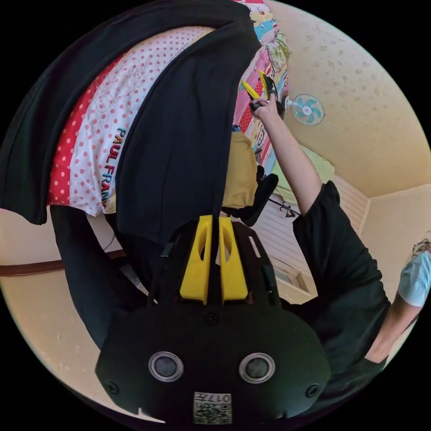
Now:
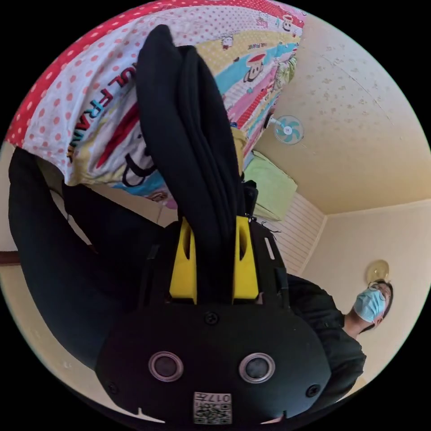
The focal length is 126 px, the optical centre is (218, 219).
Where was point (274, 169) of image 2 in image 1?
[306, 154]
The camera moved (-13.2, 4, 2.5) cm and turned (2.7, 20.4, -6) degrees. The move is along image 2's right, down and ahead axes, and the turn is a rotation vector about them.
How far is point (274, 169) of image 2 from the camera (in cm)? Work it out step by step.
In image 1: (306, 154)
Lens distortion: too large to triangulate
Depth by eye ≈ 209.8 cm
